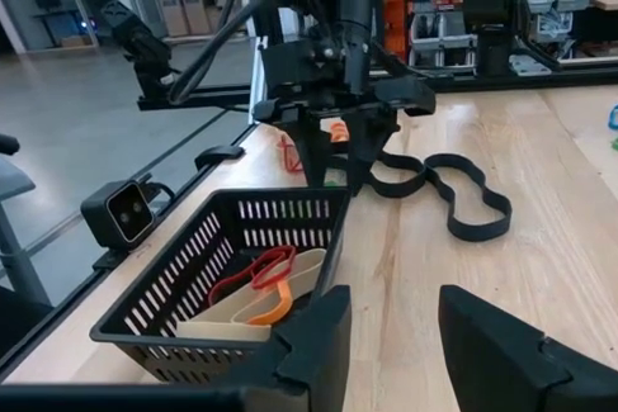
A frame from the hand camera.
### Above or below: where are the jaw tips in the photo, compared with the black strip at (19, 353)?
above

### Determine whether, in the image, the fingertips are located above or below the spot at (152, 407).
above

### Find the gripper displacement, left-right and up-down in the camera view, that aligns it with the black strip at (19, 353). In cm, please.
left 23.3; down 11.7

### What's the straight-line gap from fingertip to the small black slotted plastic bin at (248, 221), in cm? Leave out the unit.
23.7

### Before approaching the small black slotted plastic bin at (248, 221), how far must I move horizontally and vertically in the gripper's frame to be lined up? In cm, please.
left 9.4; down 5.3

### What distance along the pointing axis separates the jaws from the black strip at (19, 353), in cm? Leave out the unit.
12.8

